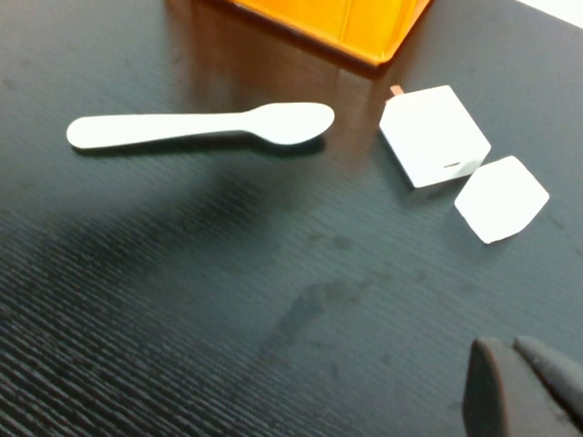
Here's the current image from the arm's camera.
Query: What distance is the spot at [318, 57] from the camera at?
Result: The range from the camera to the spot at [318, 57] is 39.6 cm.
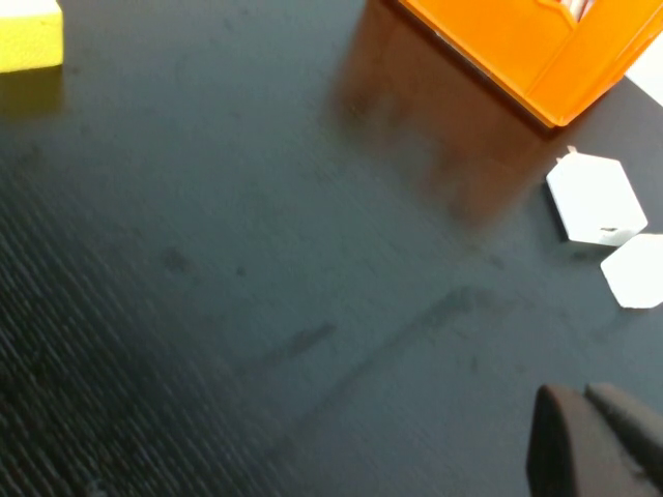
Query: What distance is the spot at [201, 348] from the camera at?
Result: The range from the camera to the spot at [201, 348] is 28.1 cm.
